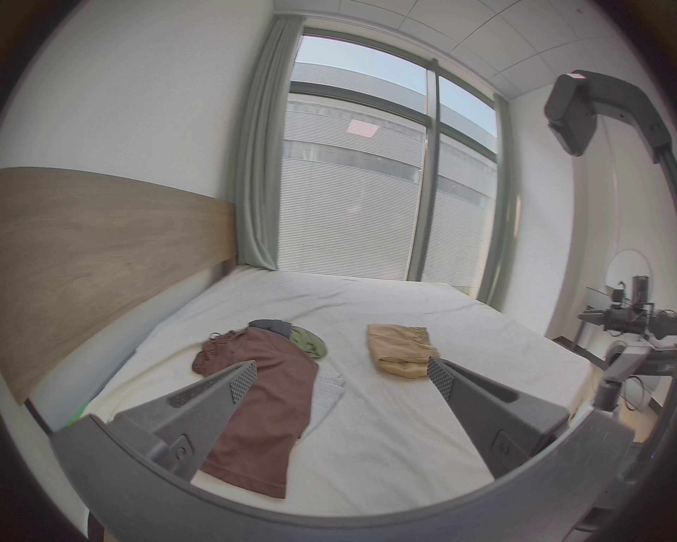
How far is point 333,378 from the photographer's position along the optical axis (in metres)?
0.437

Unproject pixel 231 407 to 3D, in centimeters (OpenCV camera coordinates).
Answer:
(-4.9, 6.2, 6.4)

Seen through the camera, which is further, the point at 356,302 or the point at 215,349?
the point at 356,302

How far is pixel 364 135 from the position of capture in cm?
142.5

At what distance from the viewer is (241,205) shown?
1.167 metres

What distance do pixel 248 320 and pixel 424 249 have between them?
5.224ft

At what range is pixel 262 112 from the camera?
3.342ft

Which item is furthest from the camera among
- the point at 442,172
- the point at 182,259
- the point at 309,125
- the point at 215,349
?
the point at 442,172

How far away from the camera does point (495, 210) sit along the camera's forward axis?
1615 millimetres

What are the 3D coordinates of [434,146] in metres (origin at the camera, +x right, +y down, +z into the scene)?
(0.922, -1.191, 1.411)

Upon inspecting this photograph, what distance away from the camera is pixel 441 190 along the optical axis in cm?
157.7

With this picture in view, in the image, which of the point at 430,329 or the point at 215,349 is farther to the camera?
the point at 430,329

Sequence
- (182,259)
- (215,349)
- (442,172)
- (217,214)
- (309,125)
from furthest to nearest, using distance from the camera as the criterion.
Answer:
(442,172) → (309,125) → (217,214) → (182,259) → (215,349)

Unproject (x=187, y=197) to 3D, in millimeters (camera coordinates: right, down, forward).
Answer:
(-688, -339, 649)

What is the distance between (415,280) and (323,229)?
996mm

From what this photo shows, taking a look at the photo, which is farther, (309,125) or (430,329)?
(309,125)

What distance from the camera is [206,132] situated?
71.6 centimetres

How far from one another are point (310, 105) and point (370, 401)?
6.666ft

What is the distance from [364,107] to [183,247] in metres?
1.858

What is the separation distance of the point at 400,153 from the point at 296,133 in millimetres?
981

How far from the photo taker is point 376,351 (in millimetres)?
529

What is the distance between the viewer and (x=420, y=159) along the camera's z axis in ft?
5.131

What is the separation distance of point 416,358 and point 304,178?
4.911 feet
